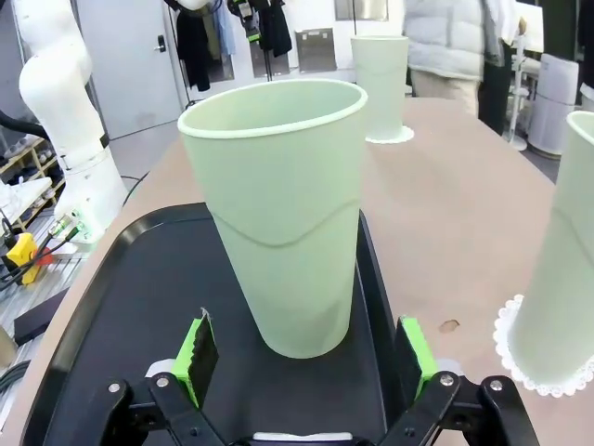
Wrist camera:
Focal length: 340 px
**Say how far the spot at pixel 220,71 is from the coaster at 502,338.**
152.9 in

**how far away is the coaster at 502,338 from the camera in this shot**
8.0 in

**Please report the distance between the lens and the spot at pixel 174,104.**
142.0 in

